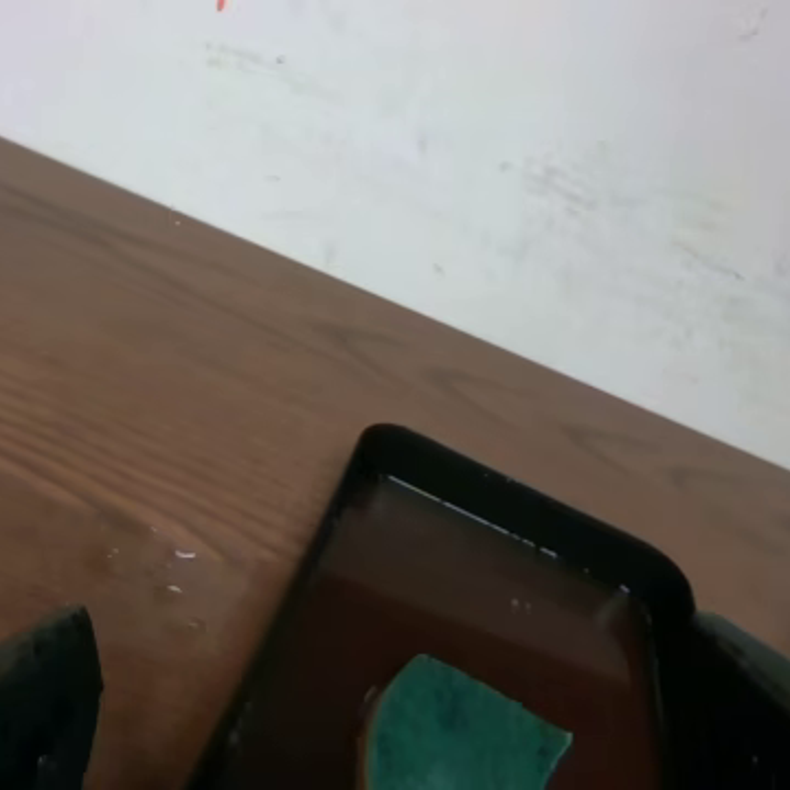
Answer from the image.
What's the gripper-frame vertical offset between the gripper's line and the green sponge located at (453, 738)?
(1) 15.7 cm down
(2) 15.7 cm up
=> 1
right shift needed to reach the green sponge located at (453, 738)?
(1) Yes
(2) No
=> 1
If the hand keeps moving straight where it points, how far until the fingertips are level with the green sponge located at (453, 738)?
(1) 7.3 cm
(2) 10.9 cm
=> 2
